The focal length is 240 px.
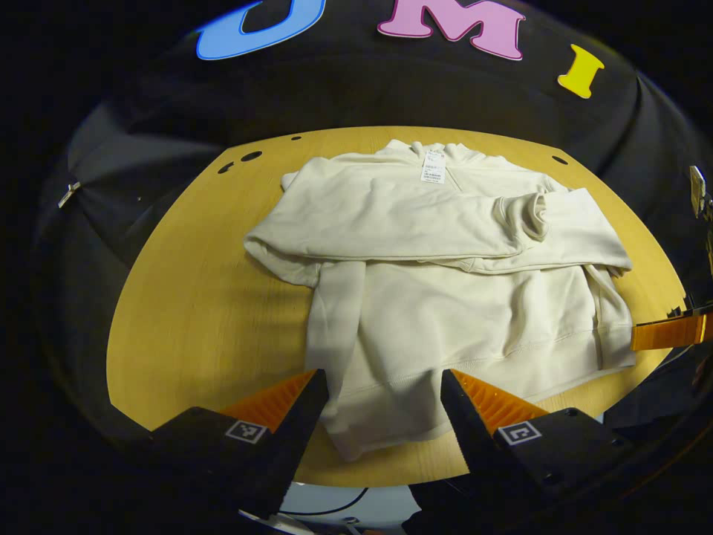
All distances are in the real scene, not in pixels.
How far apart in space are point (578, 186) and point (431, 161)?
39.3 centimetres

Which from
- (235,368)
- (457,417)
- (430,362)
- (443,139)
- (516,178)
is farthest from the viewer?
(443,139)

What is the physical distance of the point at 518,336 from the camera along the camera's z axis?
154 millimetres

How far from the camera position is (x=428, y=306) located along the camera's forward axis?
0.601ft

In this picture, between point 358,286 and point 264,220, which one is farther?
point 264,220

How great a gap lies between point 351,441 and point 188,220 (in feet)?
1.479

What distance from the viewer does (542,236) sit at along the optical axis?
189 millimetres

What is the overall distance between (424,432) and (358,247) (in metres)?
0.188

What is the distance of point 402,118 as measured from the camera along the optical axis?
0.526 metres

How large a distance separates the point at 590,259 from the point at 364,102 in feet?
2.015

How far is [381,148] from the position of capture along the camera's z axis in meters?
0.453

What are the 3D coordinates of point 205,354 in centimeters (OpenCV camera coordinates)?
(-15.6, 9.5, 19.0)

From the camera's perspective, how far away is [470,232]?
0.222 metres

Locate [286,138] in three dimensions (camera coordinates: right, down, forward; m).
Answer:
(-0.210, -0.410, 0.562)

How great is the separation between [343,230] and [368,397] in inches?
7.06

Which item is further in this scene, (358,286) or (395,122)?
(395,122)

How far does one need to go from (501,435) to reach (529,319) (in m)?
0.144

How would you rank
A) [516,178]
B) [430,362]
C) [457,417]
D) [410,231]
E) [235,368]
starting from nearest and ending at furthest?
[457,417] < [430,362] < [235,368] < [410,231] < [516,178]

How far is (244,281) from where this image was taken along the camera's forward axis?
0.245 meters

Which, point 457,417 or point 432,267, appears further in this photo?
point 432,267

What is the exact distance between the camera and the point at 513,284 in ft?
0.639

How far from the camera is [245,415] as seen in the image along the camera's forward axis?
0.258ft

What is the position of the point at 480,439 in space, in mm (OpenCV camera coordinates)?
(45, 76, 59)
